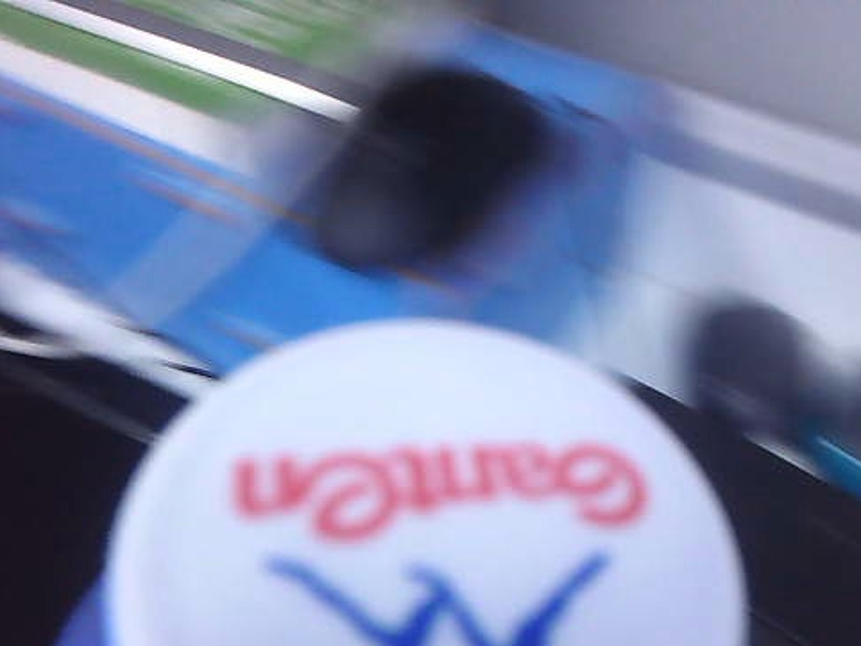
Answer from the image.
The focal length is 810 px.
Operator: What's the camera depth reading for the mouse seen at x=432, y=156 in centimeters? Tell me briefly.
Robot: Looking through the camera, the mouse seen at x=432, y=156 is about 28.7 cm away.
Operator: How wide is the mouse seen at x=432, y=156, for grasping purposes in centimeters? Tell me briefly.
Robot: Width-wise, the mouse seen at x=432, y=156 comes in at 6.0 cm.
